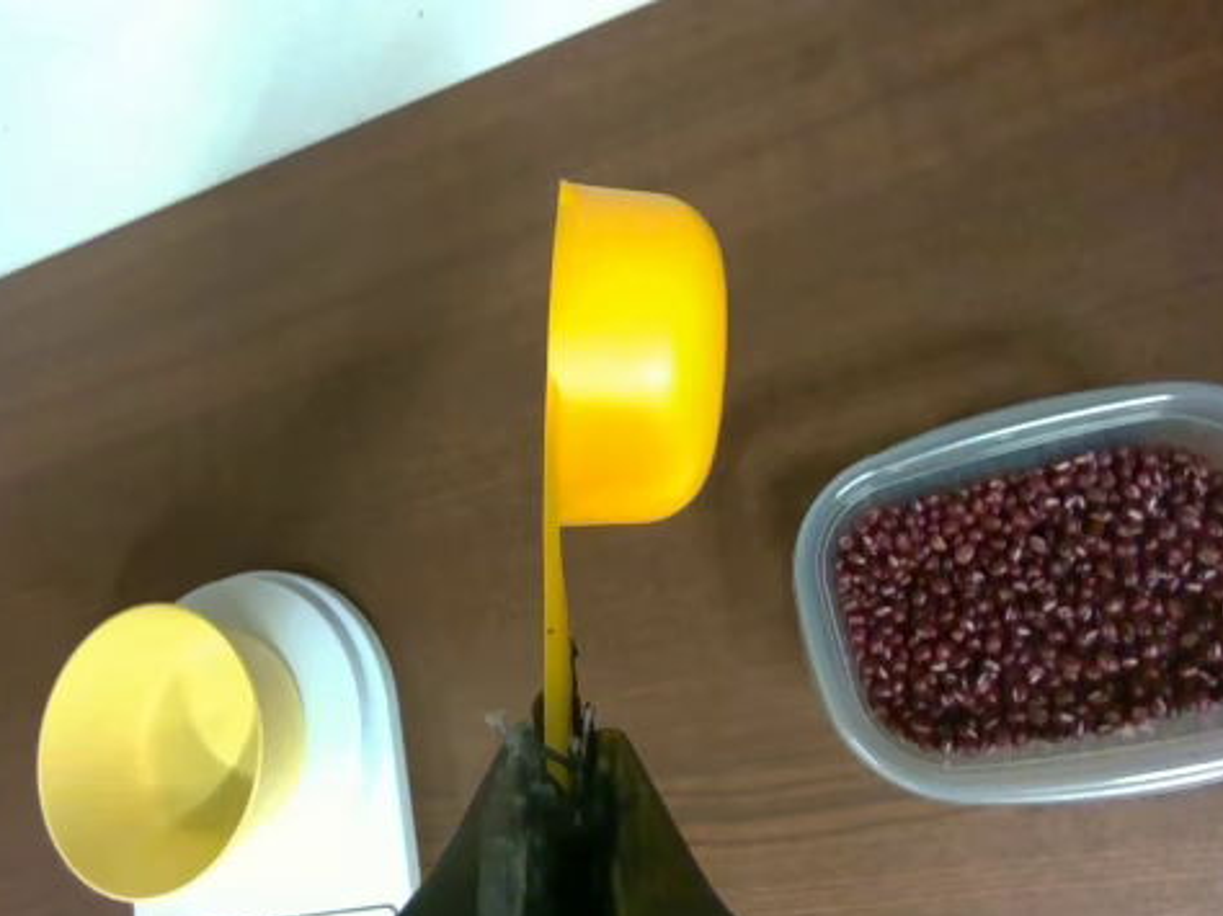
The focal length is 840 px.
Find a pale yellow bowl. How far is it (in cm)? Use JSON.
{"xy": [171, 739], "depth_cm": 39.7}
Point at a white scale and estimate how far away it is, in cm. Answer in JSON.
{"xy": [321, 873], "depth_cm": 37.7}
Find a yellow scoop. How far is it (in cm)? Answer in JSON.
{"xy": [636, 295], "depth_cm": 11.1}
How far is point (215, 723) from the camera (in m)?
0.391
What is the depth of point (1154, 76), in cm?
35.9
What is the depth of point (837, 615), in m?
0.295
